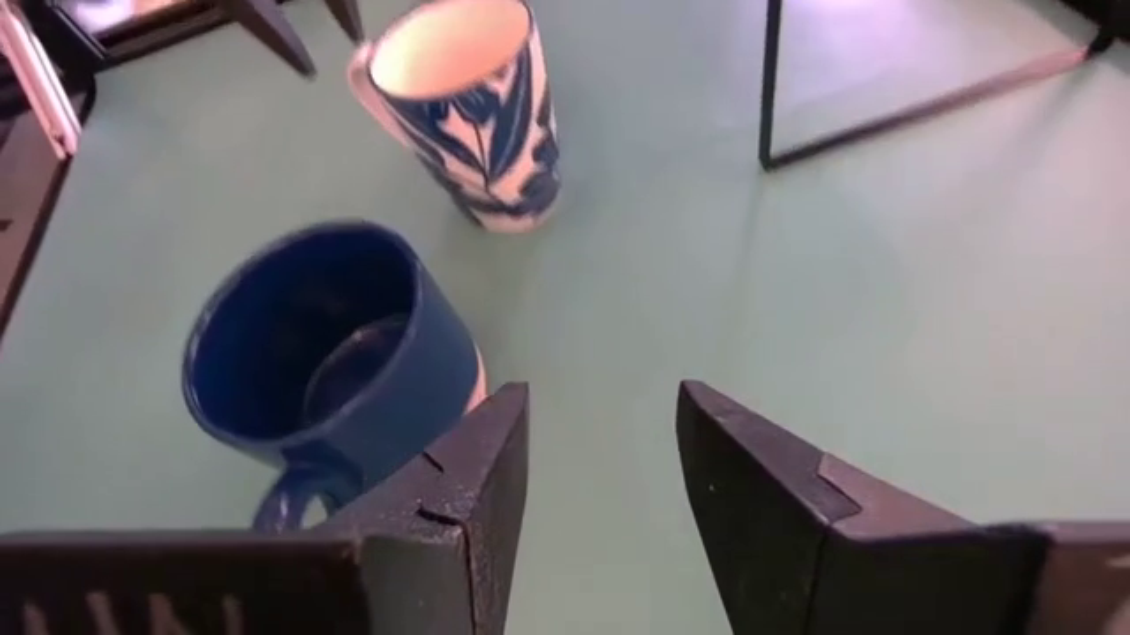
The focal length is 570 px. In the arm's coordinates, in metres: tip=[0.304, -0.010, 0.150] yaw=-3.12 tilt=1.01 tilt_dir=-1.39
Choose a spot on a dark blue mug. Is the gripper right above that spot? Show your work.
Dark blue mug: at (336, 376)
Spot straight below the gripper: (685, 582)
Gap right in the image ≈ -0.167 m
Gap up in the image ≈ 0.103 m
Image right, in the arm's axes = (cos(yaw), sin(yaw)) = (cos(-3.12), sin(-3.12)) = (-1.000, -0.022)
Image up, in the arm's axes = (-sin(yaw), cos(yaw)) = (0.022, -1.000)
Move = gap right × image right + gap up × image up = -0.167 × (-1.000, -0.022) + 0.103 × (0.022, -1.000) = (0.169, -0.099) m
New position = tip + move = (0.304, -0.010) + (0.169, -0.099) = (0.473, -0.109) m
Length of the move = √(0.169² + (-0.099)²) = 0.196 m
Lined up (within 0.02 m)? 0.196 ≥ 0.02, so no
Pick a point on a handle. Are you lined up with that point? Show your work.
Handle: at (308, 484)
Spot straight below the gripper: (685, 582)
Gap right in the image ≈ -0.128 m
Gap up in the image ≈ 0.025 m
Image right, in the arm's axes = (cos(yaw), sin(yaw)) = (cos(-3.12), sin(-3.12)) = (-1.000, -0.022)
Image up, in the arm's axes = (-sin(yaw), cos(yaw)) = (0.022, -1.000)
Move = gap right × image right + gap up × image up = -0.128 × (-1.000, -0.022) + 0.025 × (0.022, -1.000) = (0.129, -0.022) m
New position = tip + move = (0.304, -0.010) + (0.129, -0.022) = (0.433, -0.032) m
Length of the move = √(0.129² + (-0.022)²) = 0.131 m
Lined up (within 0.02 m)? 0.131 ≥ 0.02, so no
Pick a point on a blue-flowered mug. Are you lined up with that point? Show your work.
Blue-flowered mug: at (488, 138)
Spot straight below the gripper: (685, 582)
Gap right in the image ≈ -0.065 m
Gap up in the image ≈ 0.184 m
Image right, in the arm's axes = (cos(yaw), sin(yaw)) = (cos(-3.12), sin(-3.12)) = (-1.000, -0.022)
Image up, in the arm's axes = (-sin(yaw), cos(yaw)) = (0.022, -1.000)
Move = gap right × image right + gap up × image up = -0.065 × (-1.000, -0.022) + 0.184 × (0.022, -1.000) = (0.069, -0.183) m
New position = tip + move = (0.304, -0.010) + (0.069, -0.183) = (0.373, -0.193) m
Length of the move = √(0.069² + (-0.183)²) = 0.196 m
Lined up (within 0.02 m)? 0.196 ≥ 0.02, so no
